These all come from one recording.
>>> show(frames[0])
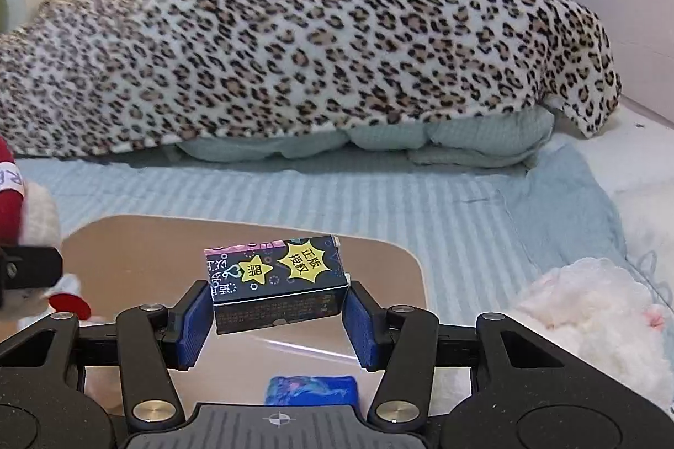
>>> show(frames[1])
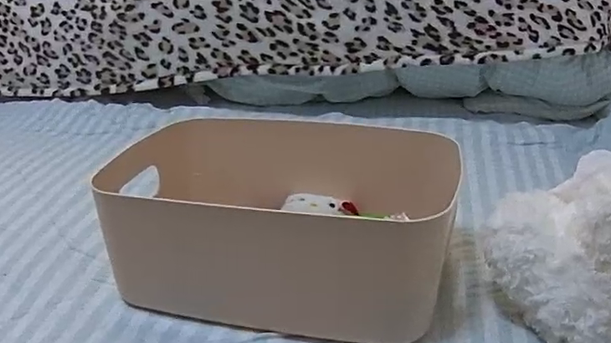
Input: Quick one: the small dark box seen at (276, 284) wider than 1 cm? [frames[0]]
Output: Yes.
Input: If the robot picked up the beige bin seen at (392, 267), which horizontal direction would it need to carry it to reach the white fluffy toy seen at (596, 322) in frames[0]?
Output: right
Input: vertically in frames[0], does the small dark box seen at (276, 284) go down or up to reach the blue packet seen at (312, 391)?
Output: down
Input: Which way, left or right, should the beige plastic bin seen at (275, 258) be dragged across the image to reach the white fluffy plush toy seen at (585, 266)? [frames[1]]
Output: right
